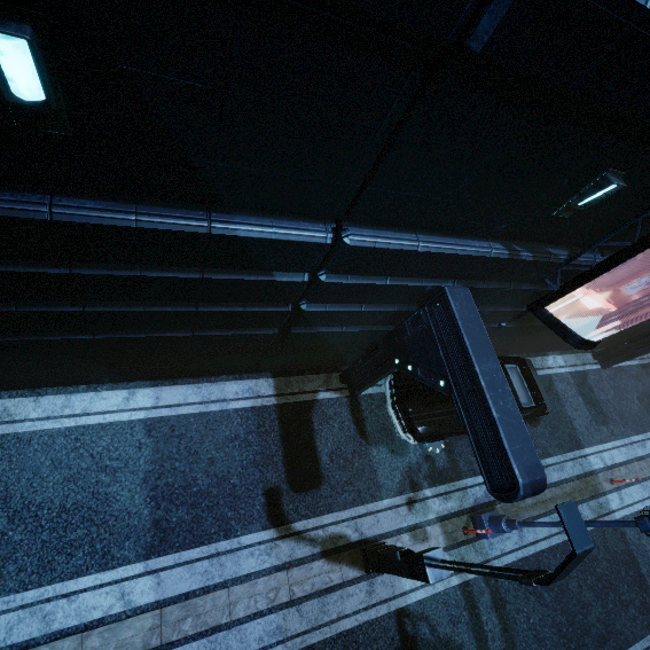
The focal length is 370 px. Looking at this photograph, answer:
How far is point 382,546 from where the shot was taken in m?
8.73

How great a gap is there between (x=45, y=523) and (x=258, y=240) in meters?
7.01

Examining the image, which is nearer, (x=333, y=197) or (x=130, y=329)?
(x=333, y=197)

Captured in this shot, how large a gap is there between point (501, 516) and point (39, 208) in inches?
444

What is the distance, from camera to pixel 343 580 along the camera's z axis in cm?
842

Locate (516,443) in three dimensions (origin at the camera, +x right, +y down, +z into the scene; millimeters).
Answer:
(2949, 1810, 5654)

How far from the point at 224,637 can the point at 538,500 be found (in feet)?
31.0

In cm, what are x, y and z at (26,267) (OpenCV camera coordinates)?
(-341, -66, 422)

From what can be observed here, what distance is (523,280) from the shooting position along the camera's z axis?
7.22 metres

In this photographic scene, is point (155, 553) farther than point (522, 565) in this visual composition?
No

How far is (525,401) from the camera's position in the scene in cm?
1054

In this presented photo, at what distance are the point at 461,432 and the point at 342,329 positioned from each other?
4591mm

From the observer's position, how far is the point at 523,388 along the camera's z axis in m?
10.8

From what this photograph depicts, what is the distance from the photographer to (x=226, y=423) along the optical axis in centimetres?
902

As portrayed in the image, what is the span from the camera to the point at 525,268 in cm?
676

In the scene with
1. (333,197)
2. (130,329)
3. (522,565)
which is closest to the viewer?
(333,197)

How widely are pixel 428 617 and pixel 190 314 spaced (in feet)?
29.1

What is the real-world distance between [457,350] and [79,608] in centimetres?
819

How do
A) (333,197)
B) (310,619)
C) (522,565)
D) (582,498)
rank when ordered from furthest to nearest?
(582,498) → (522,565) → (310,619) → (333,197)

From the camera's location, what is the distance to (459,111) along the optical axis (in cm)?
364

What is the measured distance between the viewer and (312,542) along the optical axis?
28.0ft

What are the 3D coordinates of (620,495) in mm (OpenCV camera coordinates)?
(10223, 5885, 12698)

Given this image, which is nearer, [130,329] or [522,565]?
[130,329]
